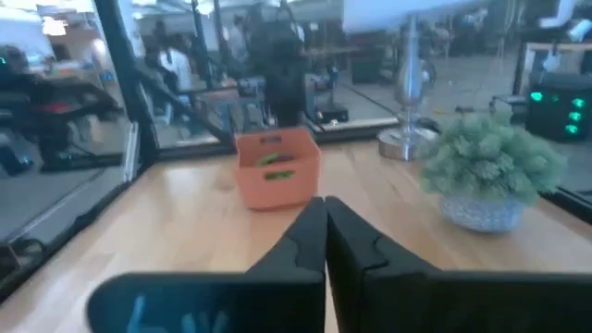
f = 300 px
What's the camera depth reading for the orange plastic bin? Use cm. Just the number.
46.5
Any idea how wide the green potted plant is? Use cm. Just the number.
13.4
